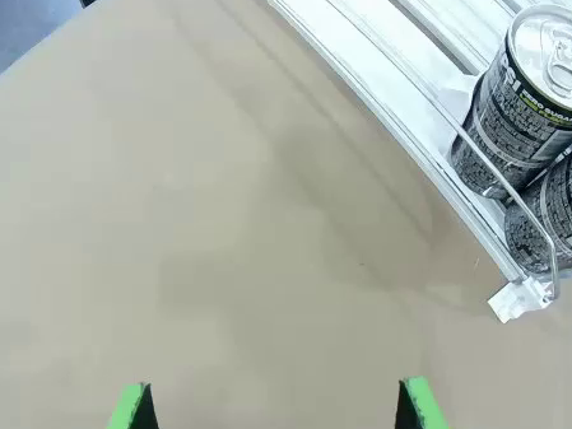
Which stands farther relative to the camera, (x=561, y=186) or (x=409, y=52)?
(x=409, y=52)

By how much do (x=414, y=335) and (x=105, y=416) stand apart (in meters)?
0.20

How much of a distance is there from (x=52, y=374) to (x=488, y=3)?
1.326ft

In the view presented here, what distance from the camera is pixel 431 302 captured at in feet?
0.83

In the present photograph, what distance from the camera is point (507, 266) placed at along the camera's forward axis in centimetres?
24.6

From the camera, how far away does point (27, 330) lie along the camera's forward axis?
273 millimetres

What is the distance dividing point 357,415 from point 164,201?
176 mm

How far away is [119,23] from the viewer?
1.075 ft

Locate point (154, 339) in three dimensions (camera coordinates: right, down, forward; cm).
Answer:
(-8.0, 7.5, 26.4)

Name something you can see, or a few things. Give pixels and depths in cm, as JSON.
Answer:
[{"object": "black cans", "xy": [543, 96], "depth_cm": 14.8}]

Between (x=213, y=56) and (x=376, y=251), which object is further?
(x=213, y=56)

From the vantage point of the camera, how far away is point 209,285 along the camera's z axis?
26.9cm

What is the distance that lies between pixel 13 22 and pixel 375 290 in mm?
1884

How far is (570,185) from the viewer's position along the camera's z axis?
0.17 meters

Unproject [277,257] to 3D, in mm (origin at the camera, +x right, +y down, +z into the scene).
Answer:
(-5, 25, 269)

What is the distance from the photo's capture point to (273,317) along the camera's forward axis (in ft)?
0.85

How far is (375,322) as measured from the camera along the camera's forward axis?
25.4cm

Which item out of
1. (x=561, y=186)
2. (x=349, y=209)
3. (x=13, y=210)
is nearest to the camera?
(x=561, y=186)
